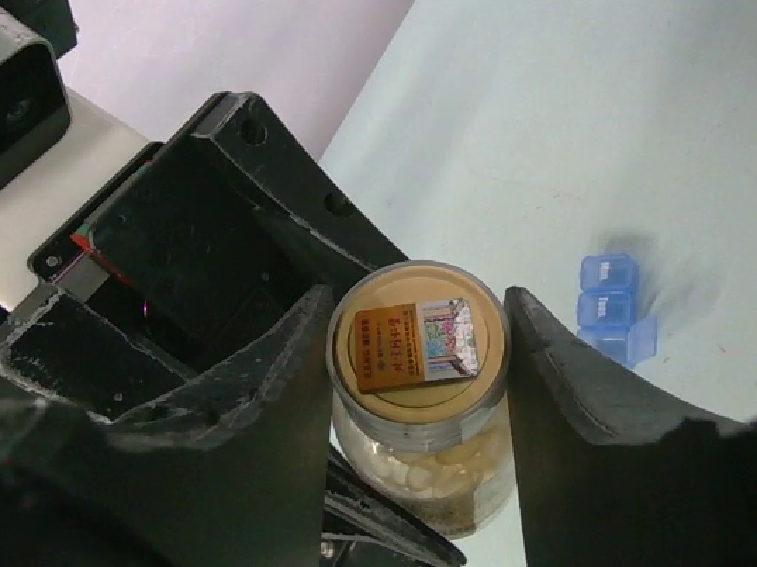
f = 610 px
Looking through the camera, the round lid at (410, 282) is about 13cm away.
